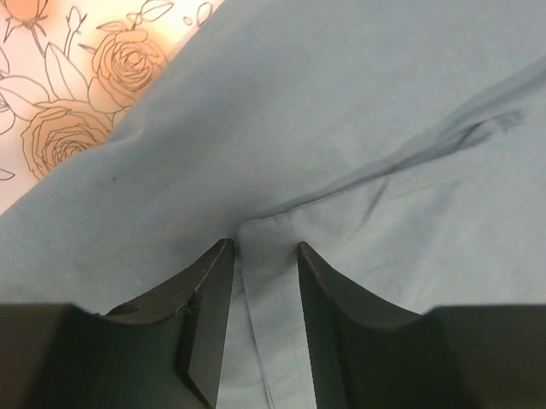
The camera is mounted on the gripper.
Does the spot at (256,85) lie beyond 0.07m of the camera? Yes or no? yes
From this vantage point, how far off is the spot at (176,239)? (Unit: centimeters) 14.7cm
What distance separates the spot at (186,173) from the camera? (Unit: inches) 5.4in
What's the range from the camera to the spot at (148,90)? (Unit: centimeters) 12.3cm
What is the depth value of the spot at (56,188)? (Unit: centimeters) 12.4cm
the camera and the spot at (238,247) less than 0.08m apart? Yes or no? no
